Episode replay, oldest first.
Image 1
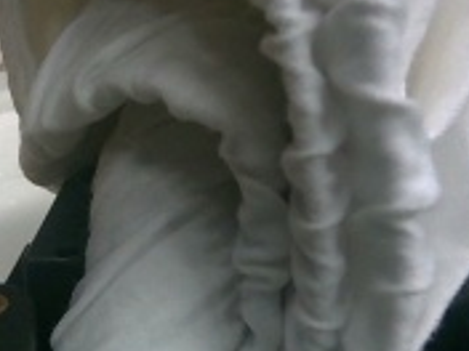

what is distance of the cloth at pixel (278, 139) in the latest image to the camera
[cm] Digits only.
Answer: 6.6
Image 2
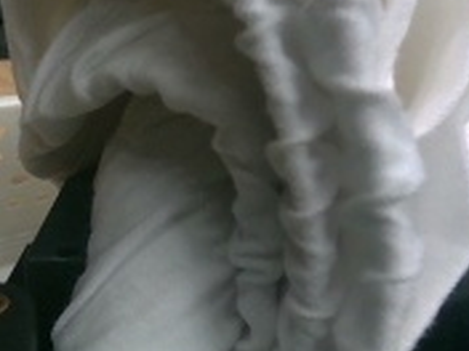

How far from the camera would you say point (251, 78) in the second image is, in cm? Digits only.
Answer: 6.7
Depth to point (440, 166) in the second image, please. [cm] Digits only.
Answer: 6.7
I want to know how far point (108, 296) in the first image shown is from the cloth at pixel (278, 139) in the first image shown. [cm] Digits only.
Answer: 2.9
